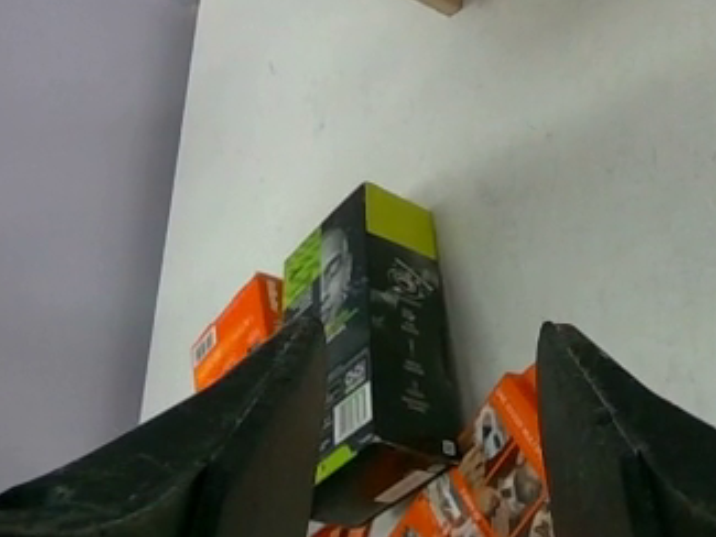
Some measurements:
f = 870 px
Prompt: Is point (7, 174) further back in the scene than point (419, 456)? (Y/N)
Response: Y

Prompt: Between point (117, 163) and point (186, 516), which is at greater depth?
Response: Point (117, 163)

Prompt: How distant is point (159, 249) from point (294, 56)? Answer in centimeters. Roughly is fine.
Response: 30 centimetres

